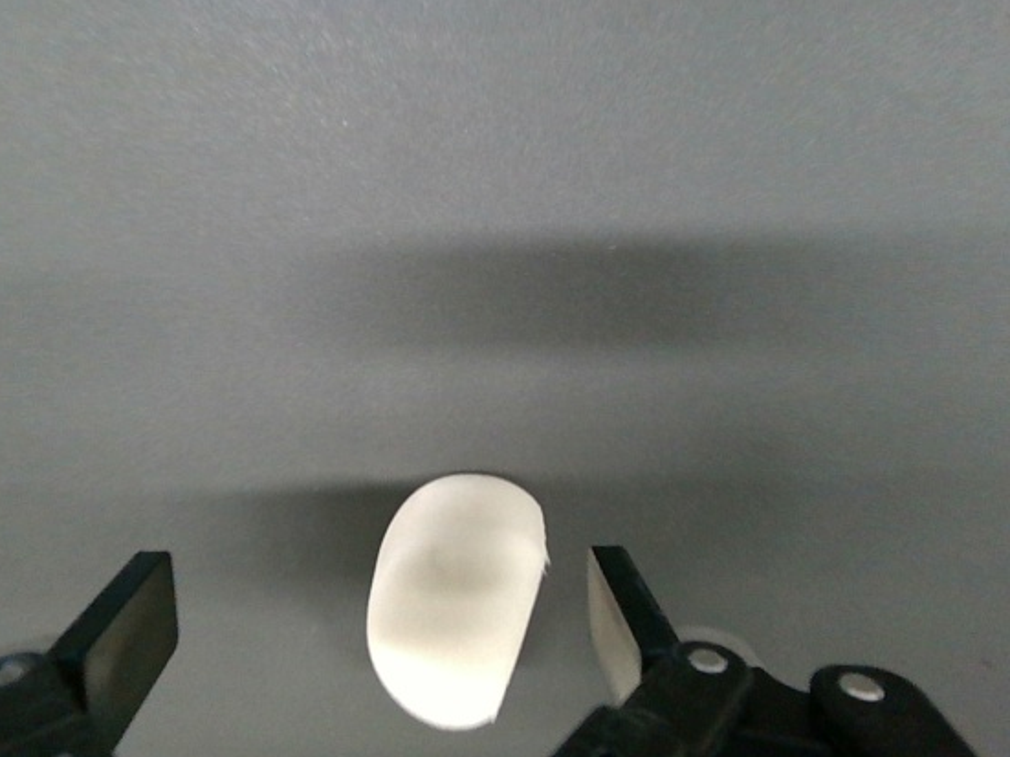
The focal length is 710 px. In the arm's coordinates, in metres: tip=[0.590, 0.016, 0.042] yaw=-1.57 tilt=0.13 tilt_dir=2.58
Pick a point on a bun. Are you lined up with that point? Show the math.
Bun: at (459, 598)
Going straight down, the gripper lands at: (399, 528)
Offset right in the picture ≈ 0.017 m
Offset up in the picture ≈ -0.013 m
Picture right, in the arm's axes = (cos(yaw), sin(yaw)) = (cos(-1.57), sin(-1.57)) = (0.001, -1.000)
Picture up, in the arm's axes = (-sin(yaw), cos(yaw)) = (1.000, 0.001)
Move = offset right · picture right + offset up · picture up = 0.017 · (0.001, -1.000) + (-0.013) · (1.000, 0.001) = (-0.013, -0.017) m
New position = tip + move = (0.590, 0.016) + (-0.013, -0.017) = (0.577, -0.001) m
Length of the move = √((-0.013)² + (-0.017)²) = 0.021 m
Lined up (within 0.02 m)? 0.021 ≥ 0.02, so no
